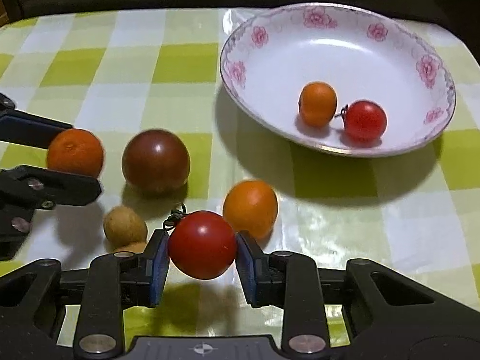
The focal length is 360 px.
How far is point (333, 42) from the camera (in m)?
0.300
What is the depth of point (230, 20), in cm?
33.9
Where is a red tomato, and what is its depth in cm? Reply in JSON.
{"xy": [202, 244], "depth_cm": 13.2}
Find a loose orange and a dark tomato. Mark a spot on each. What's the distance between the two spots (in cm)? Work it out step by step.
Loose orange: pixel (250, 205), depth ≈ 18.9 cm
Dark tomato: pixel (156, 160), depth ≈ 20.4 cm
Offset in the image plane ≈ 5.7 cm
Depth offset = 20.4 - 18.9 = 1.5 cm
Distance = √(offset in the image plane² + depth offset²) = √(5.7² + 1.5²) = 5.9 cm
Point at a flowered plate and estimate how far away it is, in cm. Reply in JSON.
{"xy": [438, 73], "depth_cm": 23.5}
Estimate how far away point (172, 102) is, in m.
0.282
